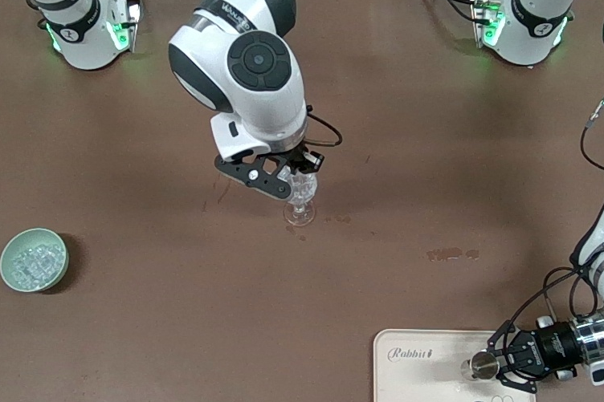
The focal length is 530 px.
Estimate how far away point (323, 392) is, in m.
1.02
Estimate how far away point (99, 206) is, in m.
1.17
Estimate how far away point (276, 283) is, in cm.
110.1
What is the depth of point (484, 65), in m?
1.28
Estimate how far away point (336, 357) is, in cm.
104.4
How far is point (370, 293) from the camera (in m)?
1.09
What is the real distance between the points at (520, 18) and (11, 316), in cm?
126.7
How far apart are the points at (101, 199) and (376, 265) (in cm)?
62.1
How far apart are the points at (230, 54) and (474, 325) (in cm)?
75.4
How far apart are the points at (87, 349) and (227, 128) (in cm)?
61.3
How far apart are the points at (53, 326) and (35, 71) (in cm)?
63.9
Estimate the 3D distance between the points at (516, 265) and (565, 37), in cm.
60.1
